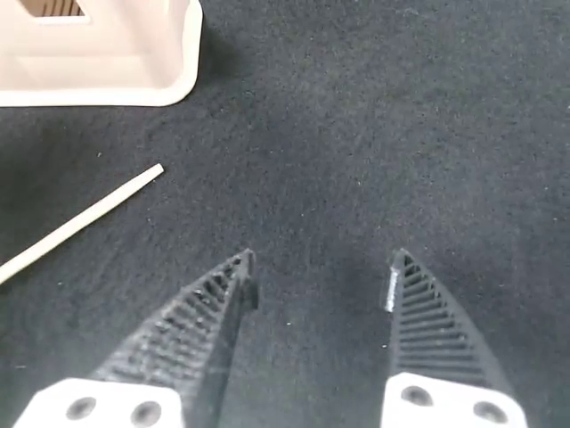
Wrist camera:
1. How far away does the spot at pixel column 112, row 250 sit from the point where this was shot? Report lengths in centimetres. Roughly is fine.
18
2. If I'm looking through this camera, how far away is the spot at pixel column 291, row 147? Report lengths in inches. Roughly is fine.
8
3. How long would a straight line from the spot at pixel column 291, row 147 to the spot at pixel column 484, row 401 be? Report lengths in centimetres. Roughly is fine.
14
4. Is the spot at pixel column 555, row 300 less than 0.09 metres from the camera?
No.
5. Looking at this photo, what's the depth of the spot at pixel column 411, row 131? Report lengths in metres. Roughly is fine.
0.19
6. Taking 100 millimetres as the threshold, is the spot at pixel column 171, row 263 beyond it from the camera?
Yes.
